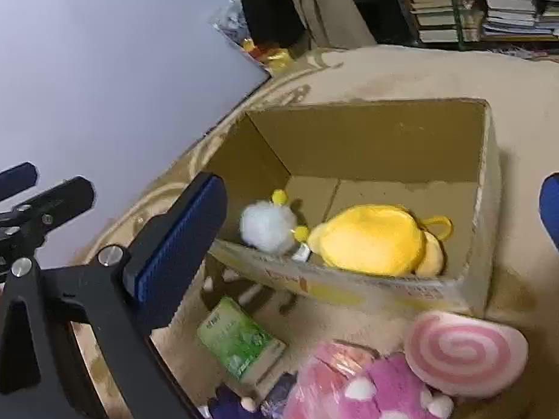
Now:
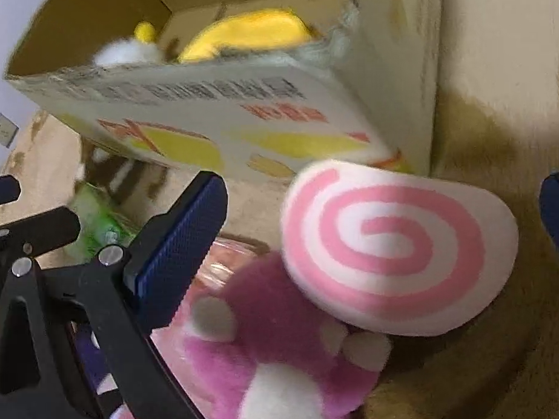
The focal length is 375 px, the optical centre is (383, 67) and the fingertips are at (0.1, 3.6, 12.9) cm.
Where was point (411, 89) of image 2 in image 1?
[481, 273]
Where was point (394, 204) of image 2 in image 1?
[467, 333]
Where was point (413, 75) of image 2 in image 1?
[483, 265]
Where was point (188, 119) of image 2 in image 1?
[341, 283]
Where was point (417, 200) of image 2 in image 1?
[478, 331]
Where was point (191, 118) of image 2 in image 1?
[343, 283]
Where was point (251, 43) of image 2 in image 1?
[380, 236]
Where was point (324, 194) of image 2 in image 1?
[432, 327]
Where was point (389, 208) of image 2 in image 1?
[464, 335]
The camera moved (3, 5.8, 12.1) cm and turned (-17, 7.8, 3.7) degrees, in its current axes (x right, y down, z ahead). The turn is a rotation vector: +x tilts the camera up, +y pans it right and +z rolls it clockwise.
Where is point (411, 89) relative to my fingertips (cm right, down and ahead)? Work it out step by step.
Match in image 1: (481, 273)
Lens distortion: too large to triangulate
Depth by eye: about 13.2 cm
Right of the camera = (x - centre x) * depth / focal length = (411 - 383) * 13.2 / 375 = 1.0 cm
Down from the camera = (y - centre y) * depth / focal length = (89 - 67) * 13.2 / 375 = 0.8 cm
Offset = (right, down, depth) - fingertips = (1.0, 0.8, 13.2) - (0.1, 3.6, 12.9) = (0.9, -2.8, 0.3) cm
Would the fingertips close on that exact spot? no
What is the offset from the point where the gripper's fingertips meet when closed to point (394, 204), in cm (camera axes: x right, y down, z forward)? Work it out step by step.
Match in image 1: (467, 333)
Lens distortion: too large to triangulate
Depth by eye: about 11.2 cm
Right of the camera: about 0.4 cm
Down from the camera: about 4.3 cm
Offset = (right, down, depth) - fingertips = (0.4, 4.3, 11.2) - (0.1, 3.6, 12.9) = (0.3, 0.7, -1.7) cm
Would the fingertips close on that exact spot? yes
